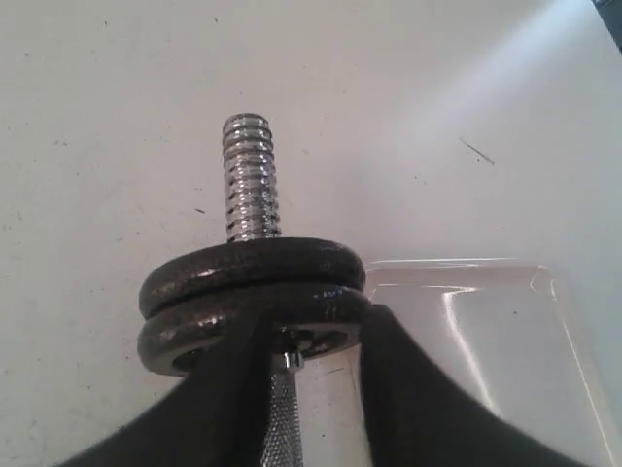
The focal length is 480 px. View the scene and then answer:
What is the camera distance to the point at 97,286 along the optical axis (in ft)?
0.683

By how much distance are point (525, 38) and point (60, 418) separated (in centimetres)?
51.1

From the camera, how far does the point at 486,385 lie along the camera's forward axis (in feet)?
0.912

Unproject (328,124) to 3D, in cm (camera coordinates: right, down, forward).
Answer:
(1.2, -5.8, 31.7)

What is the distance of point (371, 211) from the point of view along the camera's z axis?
29.6 centimetres

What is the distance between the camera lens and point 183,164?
0.840ft

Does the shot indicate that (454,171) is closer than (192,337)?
No

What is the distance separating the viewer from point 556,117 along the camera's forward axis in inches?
17.65

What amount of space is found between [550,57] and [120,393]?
1.639 ft

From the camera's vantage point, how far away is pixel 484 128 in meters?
0.389

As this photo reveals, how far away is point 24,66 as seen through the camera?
24.6 cm

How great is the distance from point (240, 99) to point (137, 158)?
0.079 meters

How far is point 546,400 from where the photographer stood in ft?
0.963

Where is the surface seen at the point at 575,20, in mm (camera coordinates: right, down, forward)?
(314, -225, 571)

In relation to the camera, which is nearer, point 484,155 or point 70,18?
point 70,18

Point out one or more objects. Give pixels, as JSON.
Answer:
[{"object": "plate", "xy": [190, 341]}, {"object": "knurled bar", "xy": [282, 428]}]

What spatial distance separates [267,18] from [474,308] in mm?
242

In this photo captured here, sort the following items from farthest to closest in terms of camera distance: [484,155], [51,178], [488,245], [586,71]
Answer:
1. [586,71]
2. [484,155]
3. [488,245]
4. [51,178]
